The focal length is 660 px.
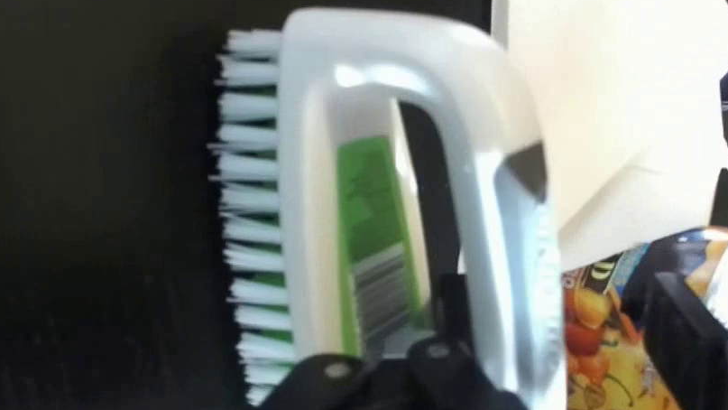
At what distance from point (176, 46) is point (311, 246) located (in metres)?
0.048

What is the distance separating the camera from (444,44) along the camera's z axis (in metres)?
0.124

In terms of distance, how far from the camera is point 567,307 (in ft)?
0.726

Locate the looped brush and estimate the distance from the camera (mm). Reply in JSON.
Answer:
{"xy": [373, 209], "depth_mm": 149}

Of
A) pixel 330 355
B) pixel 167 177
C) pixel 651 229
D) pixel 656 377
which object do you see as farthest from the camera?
pixel 651 229

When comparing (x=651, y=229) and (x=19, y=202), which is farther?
(x=651, y=229)

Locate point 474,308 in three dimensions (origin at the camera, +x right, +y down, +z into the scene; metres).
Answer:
(0.022, 0.021, 0.130)

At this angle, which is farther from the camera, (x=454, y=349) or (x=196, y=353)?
(x=196, y=353)

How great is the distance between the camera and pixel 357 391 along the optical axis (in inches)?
4.47

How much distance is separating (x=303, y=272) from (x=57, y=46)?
0.192 ft

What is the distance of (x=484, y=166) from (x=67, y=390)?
89 mm

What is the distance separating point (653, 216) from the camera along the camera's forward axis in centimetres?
24.2

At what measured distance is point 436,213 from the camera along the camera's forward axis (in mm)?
196

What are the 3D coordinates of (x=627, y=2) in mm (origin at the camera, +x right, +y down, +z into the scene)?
(100, -77, 244)

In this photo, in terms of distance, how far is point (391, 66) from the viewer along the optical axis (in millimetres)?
125

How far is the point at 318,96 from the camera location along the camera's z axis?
5.16 inches

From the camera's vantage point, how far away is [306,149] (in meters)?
0.131
